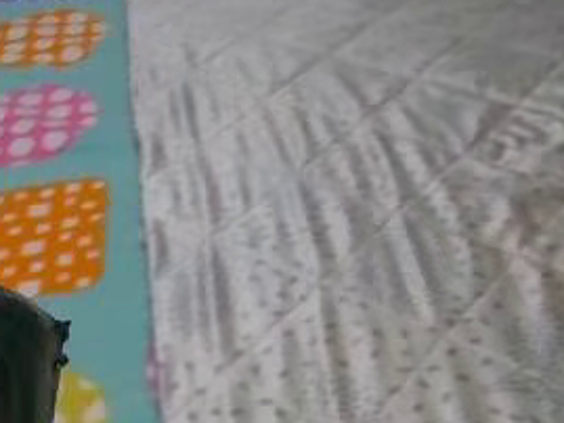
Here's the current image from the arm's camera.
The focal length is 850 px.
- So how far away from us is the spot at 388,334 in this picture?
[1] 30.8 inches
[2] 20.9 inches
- [2] 20.9 inches
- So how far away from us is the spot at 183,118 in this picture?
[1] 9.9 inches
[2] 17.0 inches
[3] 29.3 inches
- [3] 29.3 inches
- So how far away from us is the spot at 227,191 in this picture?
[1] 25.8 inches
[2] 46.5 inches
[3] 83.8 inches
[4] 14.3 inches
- [1] 25.8 inches
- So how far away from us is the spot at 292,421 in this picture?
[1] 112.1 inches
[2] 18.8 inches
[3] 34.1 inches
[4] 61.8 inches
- [2] 18.8 inches
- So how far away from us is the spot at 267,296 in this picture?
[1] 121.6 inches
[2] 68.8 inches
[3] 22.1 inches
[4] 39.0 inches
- [3] 22.1 inches
